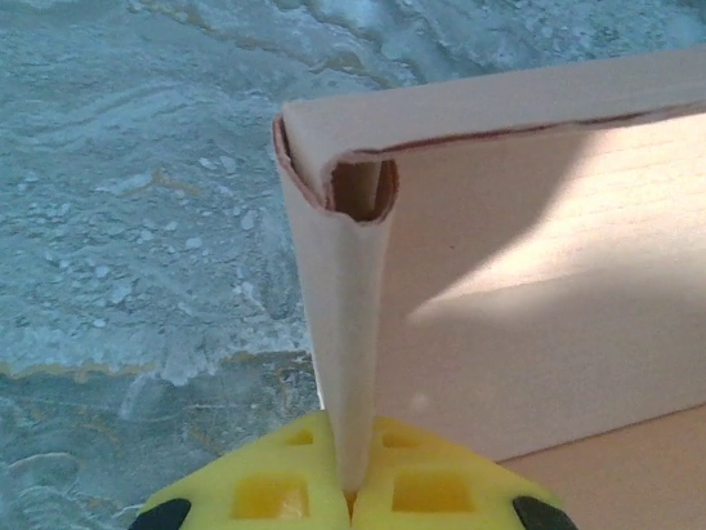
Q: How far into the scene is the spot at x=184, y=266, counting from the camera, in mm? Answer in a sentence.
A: From where the picture was taken, the spot at x=184, y=266 is about 134 mm away.
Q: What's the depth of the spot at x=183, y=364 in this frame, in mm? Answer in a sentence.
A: From the lens, the spot at x=183, y=364 is about 130 mm away.
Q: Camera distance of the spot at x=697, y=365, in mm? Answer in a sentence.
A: The camera is separated from the spot at x=697, y=365 by 138 mm.
